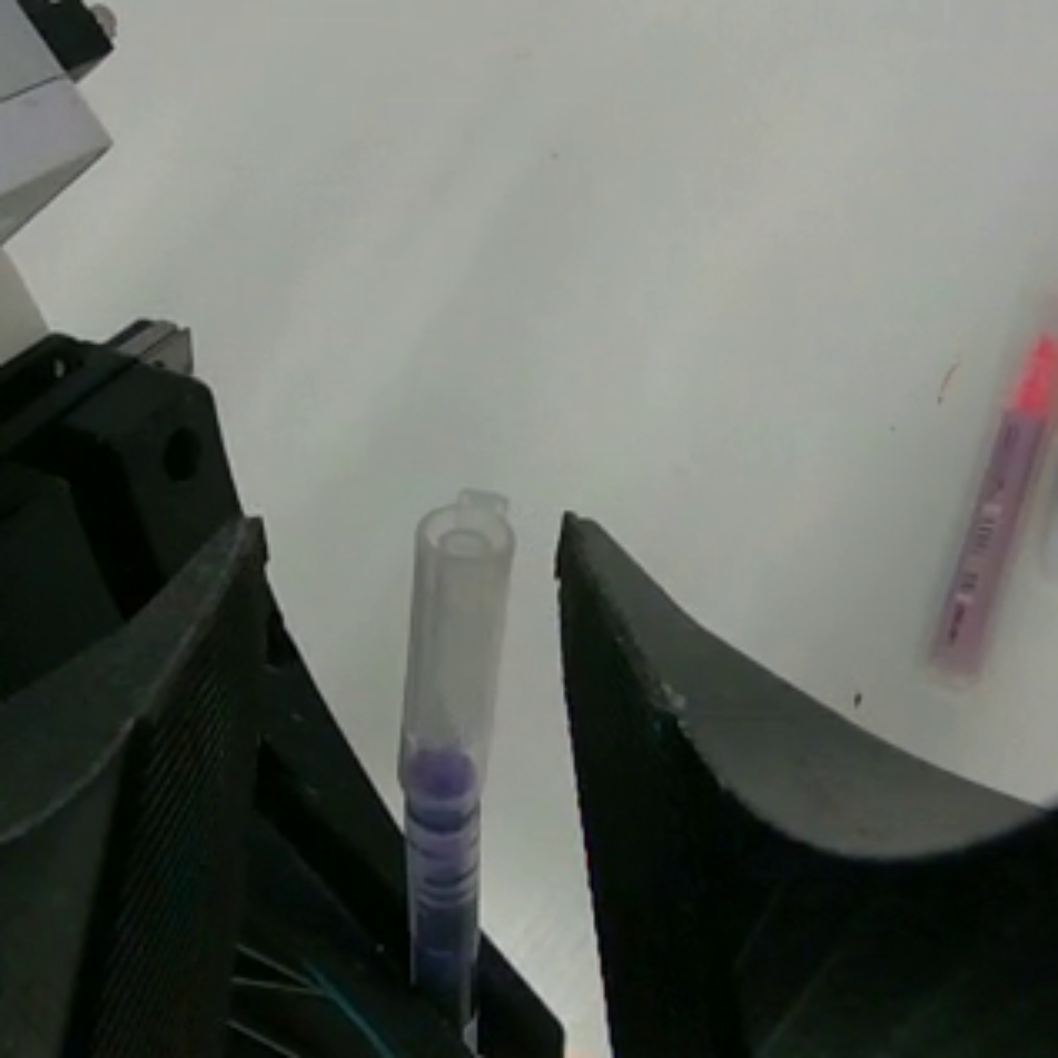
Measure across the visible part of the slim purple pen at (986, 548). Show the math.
True size ≈ 10.3 cm
Endpoints: (951, 678), (1044, 337)
Apparent size = √((1044 - 951)² + (678 - 337)²) = 353 px
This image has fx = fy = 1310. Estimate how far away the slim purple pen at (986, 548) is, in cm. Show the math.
Depth = focal length × true size / apparent size = 1310 × 10.3 / 353 = 38.2 cm
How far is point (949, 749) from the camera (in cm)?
34.6
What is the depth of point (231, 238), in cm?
51.9
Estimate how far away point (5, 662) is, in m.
0.162
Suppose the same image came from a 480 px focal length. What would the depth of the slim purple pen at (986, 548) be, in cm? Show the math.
Depth = focal length × true size / apparent size = 480 × 10.3 / 353 = 14.0 cm
